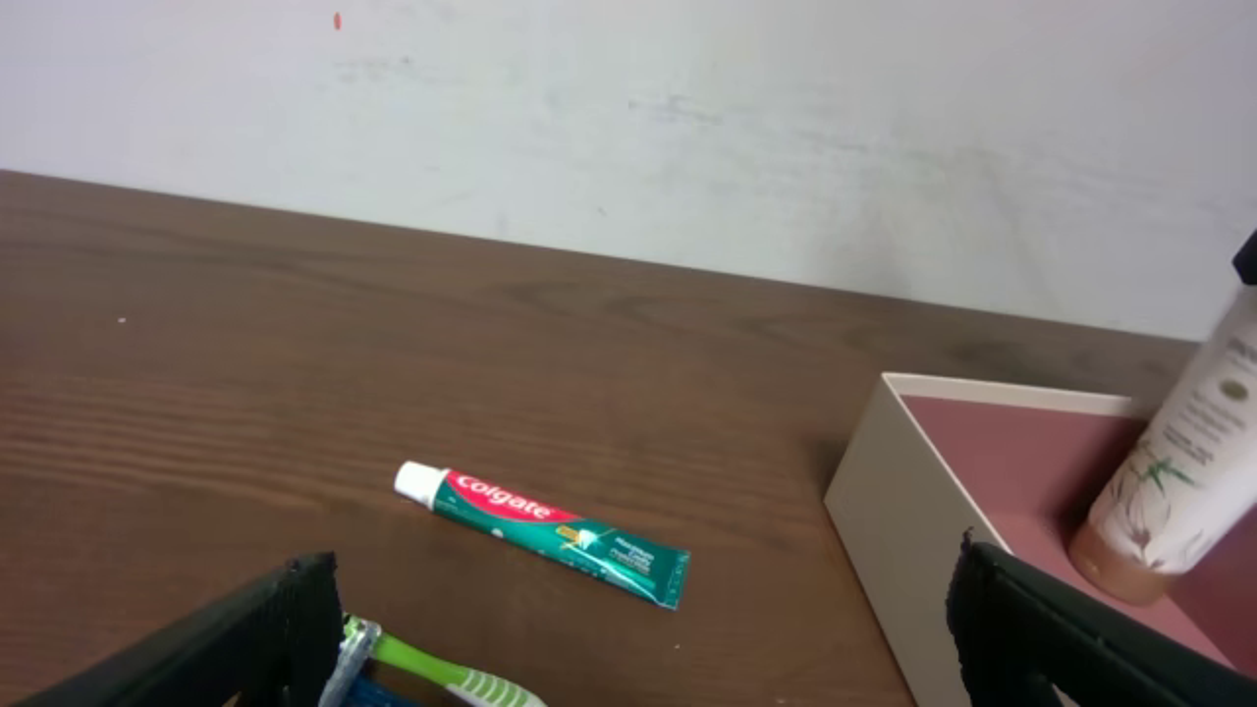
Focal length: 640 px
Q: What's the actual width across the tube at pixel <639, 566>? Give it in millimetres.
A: 22 millimeters
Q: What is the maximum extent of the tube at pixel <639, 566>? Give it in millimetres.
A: 145 millimeters
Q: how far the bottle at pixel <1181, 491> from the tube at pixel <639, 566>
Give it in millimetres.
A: 258 millimeters
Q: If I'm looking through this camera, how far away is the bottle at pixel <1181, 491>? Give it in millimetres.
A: 298 millimeters
